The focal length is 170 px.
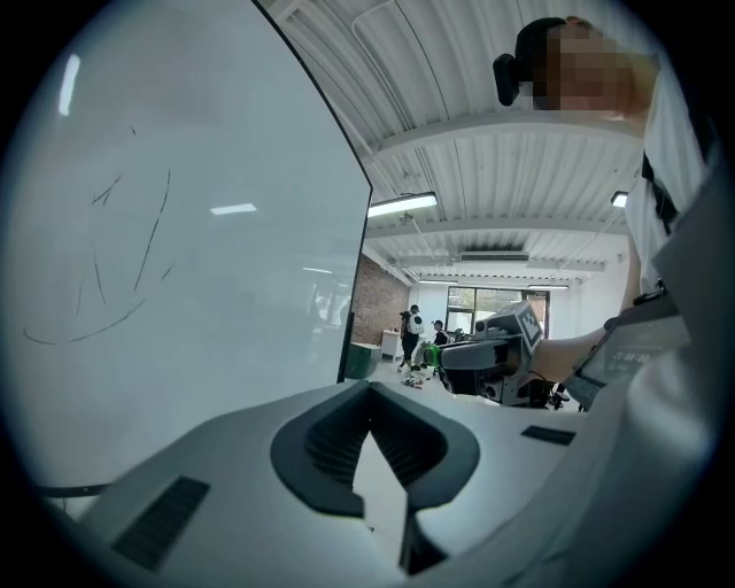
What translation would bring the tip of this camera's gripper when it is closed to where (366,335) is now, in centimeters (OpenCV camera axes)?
(-3.9, 95.8, 389.8)

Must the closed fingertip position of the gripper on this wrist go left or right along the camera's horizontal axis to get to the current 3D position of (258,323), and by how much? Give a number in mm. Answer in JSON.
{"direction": "left", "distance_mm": 222}

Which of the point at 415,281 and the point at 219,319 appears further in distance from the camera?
the point at 415,281

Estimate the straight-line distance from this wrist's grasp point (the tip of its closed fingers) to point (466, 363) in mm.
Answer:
139

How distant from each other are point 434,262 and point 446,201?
197.6 cm

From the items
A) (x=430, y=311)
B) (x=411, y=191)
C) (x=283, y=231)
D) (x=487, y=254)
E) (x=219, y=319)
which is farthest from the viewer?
(x=430, y=311)

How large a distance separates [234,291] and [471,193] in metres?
2.847

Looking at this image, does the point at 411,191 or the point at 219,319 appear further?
the point at 411,191

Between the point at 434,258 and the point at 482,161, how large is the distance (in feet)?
9.096

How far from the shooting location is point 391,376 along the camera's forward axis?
3.412 meters

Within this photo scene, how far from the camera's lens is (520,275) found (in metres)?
3.931

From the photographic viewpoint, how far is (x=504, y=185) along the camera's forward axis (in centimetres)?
171.8

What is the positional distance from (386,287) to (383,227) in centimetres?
163.1

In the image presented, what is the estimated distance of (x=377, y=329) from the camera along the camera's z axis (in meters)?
4.328

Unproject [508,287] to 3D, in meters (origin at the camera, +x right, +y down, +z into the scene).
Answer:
(4.022, -0.156, 4.196)

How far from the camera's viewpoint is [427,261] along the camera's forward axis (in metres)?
4.264

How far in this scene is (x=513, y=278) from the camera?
4069mm

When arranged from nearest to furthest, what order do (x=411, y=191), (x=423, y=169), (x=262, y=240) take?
(x=262, y=240)
(x=423, y=169)
(x=411, y=191)

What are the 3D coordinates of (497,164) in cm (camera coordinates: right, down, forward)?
(151.0, -149.9, 146.0)

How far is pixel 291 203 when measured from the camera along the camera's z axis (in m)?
0.342

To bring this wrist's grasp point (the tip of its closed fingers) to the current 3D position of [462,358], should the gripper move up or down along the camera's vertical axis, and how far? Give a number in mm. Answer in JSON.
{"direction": "down", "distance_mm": 26}

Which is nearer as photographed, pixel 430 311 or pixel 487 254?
pixel 487 254

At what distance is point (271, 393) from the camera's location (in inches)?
13.06

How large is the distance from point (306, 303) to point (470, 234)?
3652 millimetres

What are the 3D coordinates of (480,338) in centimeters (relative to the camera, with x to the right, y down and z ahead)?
(18.0, 7.2, 24.4)

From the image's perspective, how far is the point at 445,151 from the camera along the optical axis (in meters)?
1.520

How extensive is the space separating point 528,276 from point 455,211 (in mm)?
3458
